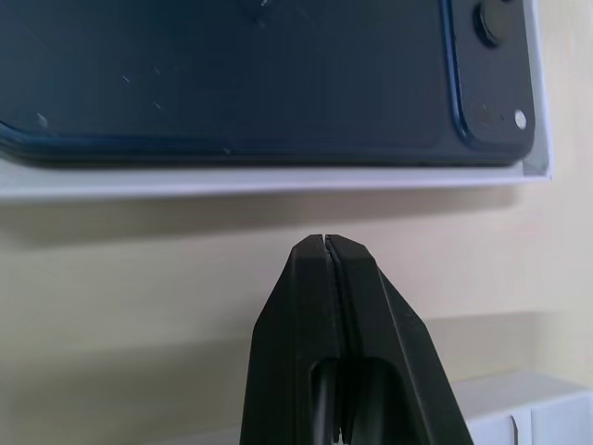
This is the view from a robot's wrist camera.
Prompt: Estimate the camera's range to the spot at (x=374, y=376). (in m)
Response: 0.058 m.

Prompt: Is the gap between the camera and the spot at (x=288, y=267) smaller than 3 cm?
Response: Nope.

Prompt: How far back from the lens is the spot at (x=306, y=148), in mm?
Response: 103 mm.

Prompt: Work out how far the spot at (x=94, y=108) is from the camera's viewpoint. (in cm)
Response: 8.2 cm.

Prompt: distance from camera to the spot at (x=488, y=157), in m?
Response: 0.141 m.

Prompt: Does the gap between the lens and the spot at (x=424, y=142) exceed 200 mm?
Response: Nope.

